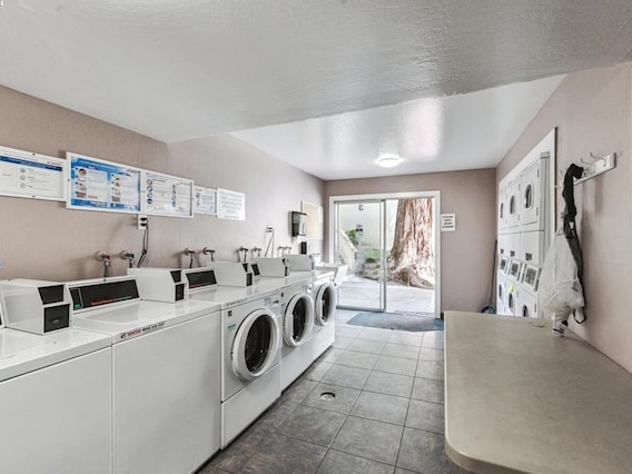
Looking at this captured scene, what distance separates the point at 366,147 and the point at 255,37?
97.3 inches

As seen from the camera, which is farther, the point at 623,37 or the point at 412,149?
the point at 412,149

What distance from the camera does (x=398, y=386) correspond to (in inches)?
105

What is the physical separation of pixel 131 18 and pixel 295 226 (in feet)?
11.1

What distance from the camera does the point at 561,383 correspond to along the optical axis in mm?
1047

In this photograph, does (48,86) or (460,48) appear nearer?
(460,48)

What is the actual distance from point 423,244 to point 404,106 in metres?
6.03

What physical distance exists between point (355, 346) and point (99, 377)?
9.48ft

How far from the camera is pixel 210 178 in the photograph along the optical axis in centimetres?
296

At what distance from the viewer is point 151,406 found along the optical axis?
1422mm

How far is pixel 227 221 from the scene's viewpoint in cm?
318

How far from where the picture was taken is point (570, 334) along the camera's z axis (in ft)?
5.21

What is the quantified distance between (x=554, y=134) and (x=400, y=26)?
165 cm

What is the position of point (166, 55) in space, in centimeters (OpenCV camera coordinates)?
(-66, -80, 132)

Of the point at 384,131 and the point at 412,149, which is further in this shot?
the point at 412,149

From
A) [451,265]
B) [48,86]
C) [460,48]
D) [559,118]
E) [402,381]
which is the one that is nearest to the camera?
[460,48]

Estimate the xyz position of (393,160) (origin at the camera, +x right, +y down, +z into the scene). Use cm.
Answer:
(101, -99, 387)

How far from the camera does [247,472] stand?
170 cm

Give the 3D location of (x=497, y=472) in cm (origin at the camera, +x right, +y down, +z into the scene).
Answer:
(40, 52, 65)

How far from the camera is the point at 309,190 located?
5.05 m

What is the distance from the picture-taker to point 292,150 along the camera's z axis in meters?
3.71

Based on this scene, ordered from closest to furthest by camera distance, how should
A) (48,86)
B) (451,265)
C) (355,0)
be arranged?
(355,0), (48,86), (451,265)

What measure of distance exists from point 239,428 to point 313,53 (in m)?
2.23
